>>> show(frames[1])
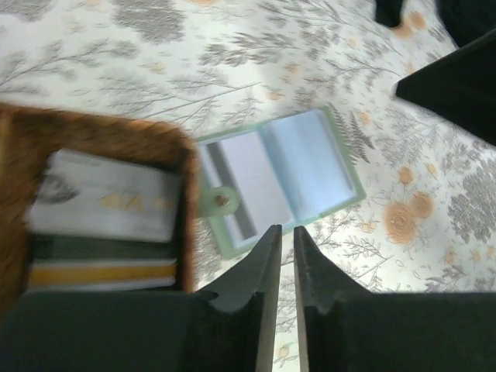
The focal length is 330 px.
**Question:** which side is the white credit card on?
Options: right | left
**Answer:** left

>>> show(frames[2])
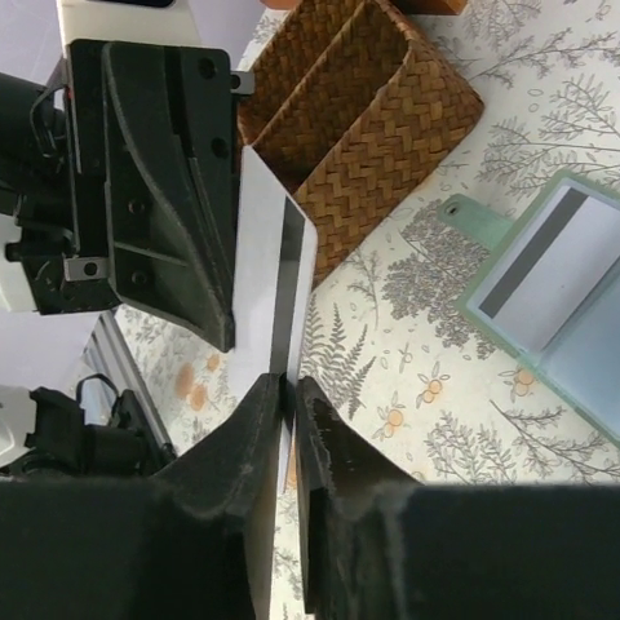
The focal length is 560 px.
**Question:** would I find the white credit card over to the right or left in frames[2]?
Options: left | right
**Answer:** right

